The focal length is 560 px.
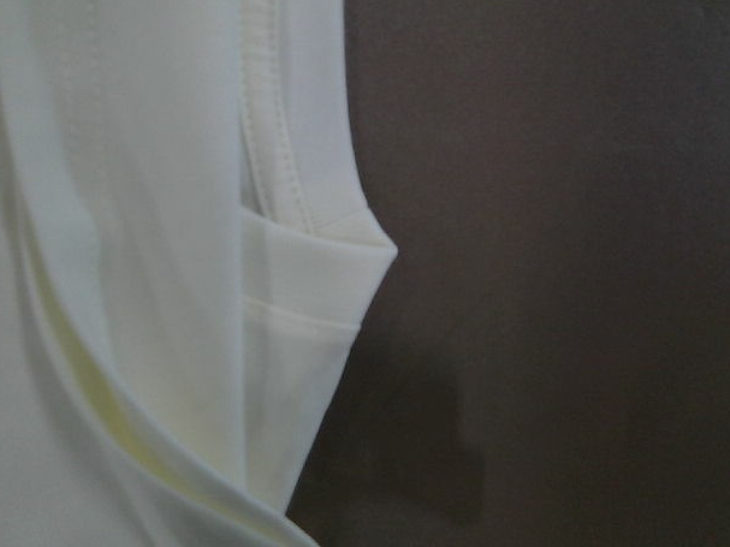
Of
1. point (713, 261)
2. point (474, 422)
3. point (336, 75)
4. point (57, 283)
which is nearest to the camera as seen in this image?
point (57, 283)

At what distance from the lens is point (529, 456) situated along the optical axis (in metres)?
0.174

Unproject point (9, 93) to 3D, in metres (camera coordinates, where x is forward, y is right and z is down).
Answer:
(0.119, -0.076, -0.038)

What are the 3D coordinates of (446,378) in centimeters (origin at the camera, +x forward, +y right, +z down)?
(16.3, 2.4, 3.1)

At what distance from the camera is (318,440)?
0.495 ft

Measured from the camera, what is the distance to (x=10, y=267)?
0.121 m

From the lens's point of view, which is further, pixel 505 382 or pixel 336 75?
pixel 505 382

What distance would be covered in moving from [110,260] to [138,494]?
5.5 centimetres

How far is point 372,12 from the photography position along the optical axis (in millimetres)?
150

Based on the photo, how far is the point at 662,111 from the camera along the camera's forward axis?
184mm

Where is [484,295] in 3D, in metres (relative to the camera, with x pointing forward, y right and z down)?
(0.166, 0.036, 0.006)

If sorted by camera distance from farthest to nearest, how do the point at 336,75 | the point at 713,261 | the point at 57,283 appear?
1. the point at 713,261
2. the point at 336,75
3. the point at 57,283

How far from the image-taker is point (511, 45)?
0.539ft

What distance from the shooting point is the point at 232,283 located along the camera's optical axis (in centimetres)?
13.5

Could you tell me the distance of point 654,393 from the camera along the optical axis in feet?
0.623

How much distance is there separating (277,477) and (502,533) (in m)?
0.077

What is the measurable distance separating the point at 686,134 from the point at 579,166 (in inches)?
1.83

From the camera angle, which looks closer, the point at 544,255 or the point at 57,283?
the point at 57,283

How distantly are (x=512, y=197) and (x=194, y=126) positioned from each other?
0.305 ft

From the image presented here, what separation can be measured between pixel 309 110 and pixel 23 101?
64 mm

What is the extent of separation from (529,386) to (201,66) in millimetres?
130

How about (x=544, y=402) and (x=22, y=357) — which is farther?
(x=544, y=402)

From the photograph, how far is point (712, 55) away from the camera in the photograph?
0.190 meters
